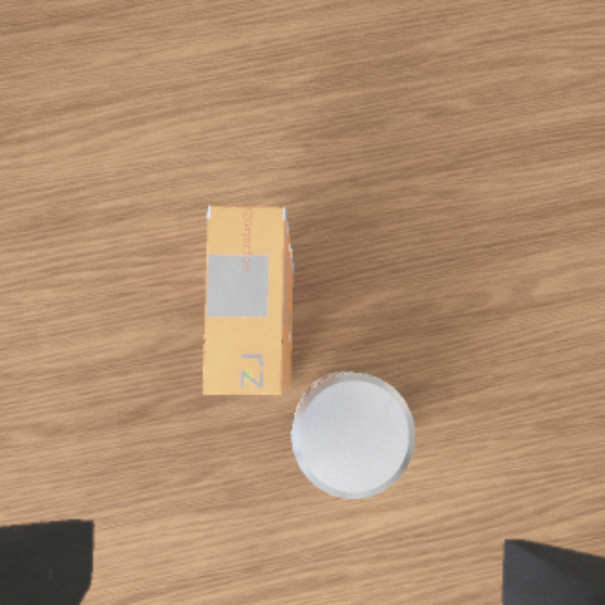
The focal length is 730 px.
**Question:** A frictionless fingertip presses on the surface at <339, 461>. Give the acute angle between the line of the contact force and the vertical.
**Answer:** About 0 degrees.

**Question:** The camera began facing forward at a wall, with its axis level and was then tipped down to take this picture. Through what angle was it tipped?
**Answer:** About 85 degrees.

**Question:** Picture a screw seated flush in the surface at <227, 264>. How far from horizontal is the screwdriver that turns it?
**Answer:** About 90 degrees.

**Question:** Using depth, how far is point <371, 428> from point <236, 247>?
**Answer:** About 5 inches.

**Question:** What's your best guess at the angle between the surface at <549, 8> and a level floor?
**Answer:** About 0 degrees.

